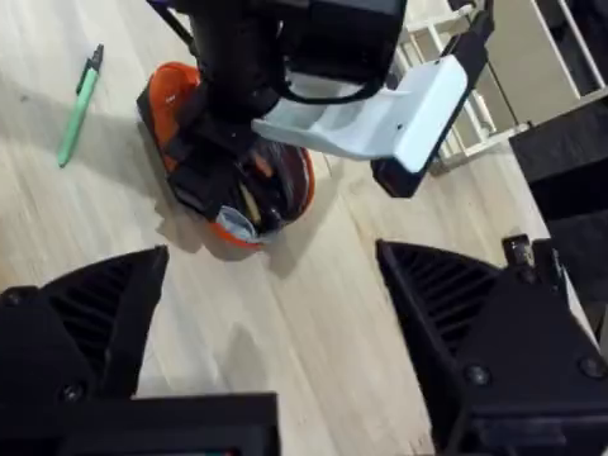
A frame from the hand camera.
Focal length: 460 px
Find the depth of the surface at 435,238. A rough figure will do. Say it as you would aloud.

sixty-five centimetres

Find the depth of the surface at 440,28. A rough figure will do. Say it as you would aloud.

sixty-three centimetres

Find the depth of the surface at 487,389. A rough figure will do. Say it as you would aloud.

eleven centimetres

